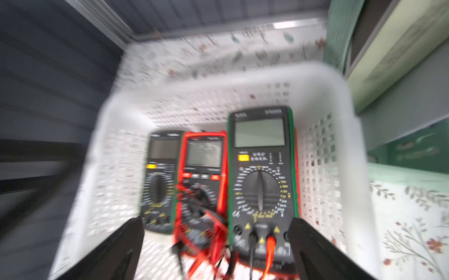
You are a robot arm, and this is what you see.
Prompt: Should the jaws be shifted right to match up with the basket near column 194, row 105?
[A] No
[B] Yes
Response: [A]

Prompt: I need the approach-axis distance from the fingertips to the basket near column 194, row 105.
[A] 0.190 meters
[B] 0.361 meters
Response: [A]

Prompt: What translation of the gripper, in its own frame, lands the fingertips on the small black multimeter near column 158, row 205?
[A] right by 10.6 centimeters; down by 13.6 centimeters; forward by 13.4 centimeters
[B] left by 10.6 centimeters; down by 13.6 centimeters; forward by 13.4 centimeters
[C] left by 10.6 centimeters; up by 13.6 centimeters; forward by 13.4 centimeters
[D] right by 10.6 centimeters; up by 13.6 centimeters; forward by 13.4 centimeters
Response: [B]

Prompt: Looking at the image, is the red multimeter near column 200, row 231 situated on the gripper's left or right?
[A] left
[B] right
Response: [A]

